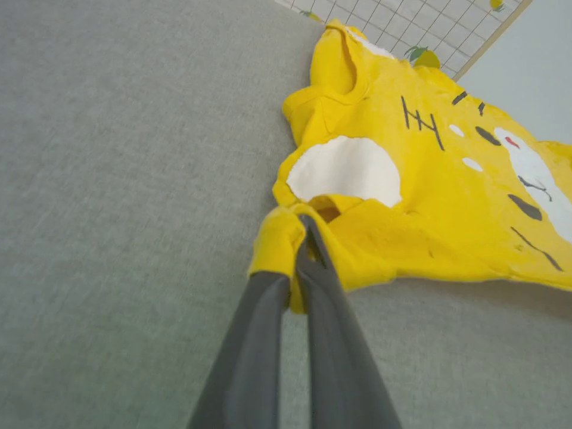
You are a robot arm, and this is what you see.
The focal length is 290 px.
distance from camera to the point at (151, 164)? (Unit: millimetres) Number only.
148
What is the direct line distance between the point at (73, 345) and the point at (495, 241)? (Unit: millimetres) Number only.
237
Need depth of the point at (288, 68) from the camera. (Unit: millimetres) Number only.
233
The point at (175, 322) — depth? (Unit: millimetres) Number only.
121
